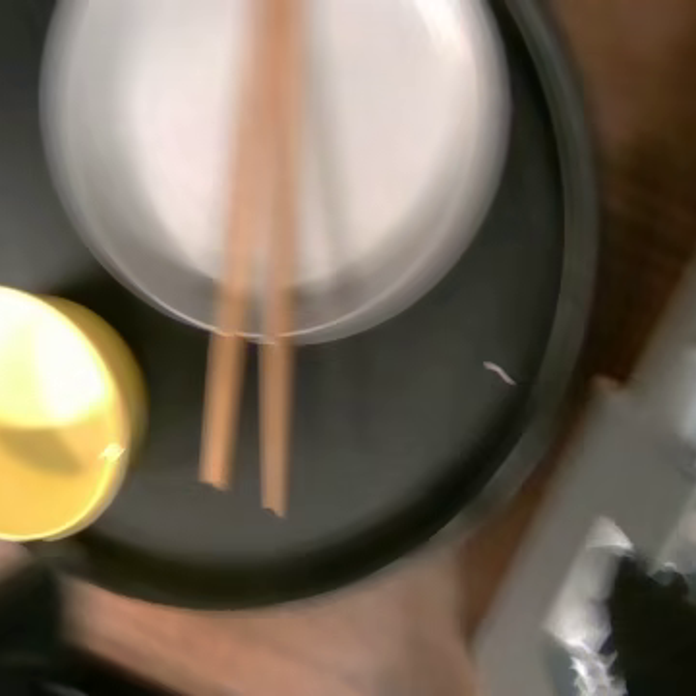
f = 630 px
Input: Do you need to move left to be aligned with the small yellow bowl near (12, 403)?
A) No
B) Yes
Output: B
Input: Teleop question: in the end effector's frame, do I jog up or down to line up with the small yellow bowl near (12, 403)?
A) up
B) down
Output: B
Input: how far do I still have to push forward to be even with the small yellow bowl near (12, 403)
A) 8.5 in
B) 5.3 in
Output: A
